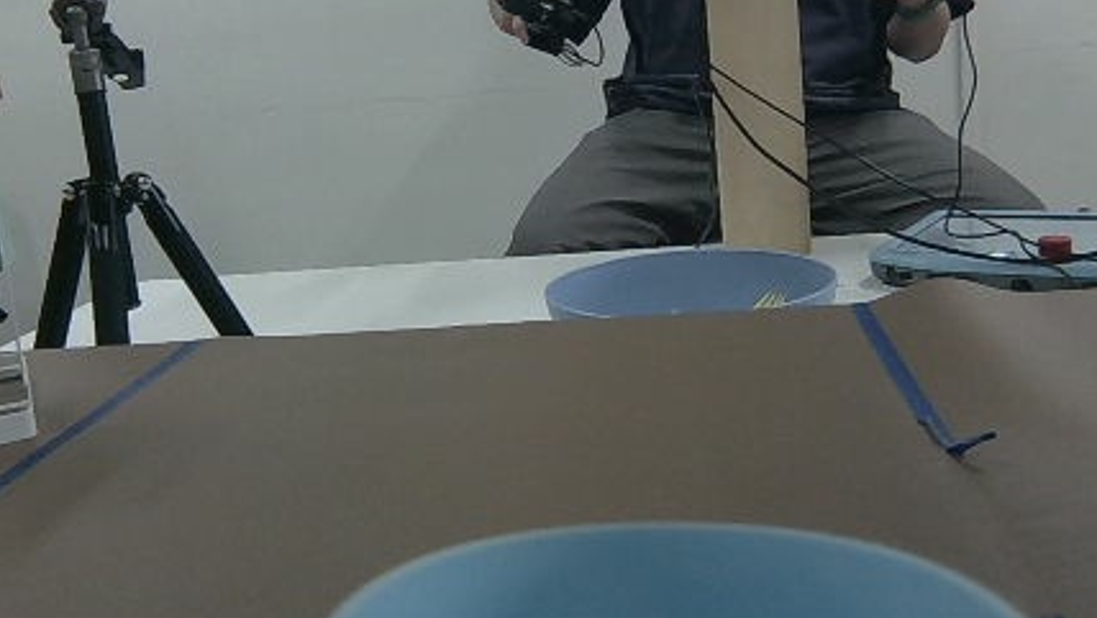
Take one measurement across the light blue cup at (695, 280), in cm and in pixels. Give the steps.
Physical size ≈ 19.9 cm
Endpoints: (546, 290), (835, 271)
Apparent size = √((835 − 546)² + (290 − 271)²) = 290 px
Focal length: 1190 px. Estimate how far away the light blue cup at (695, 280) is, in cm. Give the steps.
Depth = focal length × physical size ÷ apparent size = 1190 × 19.9 ÷ 290 = 81.7 cm
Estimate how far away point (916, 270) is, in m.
1.107
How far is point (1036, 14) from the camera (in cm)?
250.1
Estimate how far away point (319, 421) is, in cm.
56.6
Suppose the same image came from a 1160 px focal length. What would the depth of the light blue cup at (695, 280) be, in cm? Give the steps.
Depth = focal length × physical size ÷ apparent size = 1160 × 19.9 ÷ 290 = 79.6 cm
